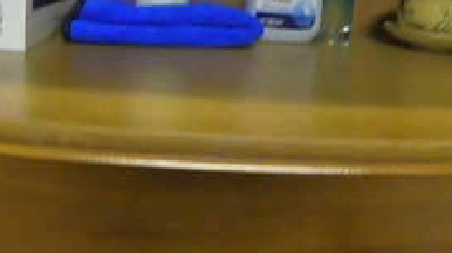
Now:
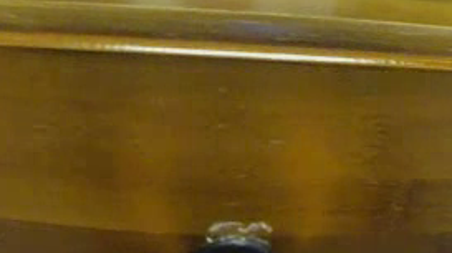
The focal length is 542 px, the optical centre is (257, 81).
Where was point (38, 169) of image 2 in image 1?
[103, 244]
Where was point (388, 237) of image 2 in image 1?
out of view
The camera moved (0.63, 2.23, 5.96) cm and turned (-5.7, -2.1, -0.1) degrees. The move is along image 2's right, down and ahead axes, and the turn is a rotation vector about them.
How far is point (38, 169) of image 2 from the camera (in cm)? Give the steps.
Match in image 1: (103, 244)
Lens distortion: too large to triangulate
Depth by eye: about 12.4 cm
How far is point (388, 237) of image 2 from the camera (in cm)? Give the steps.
Match in image 1: out of view, so can't triangulate
Depth by eye: about 14.0 cm
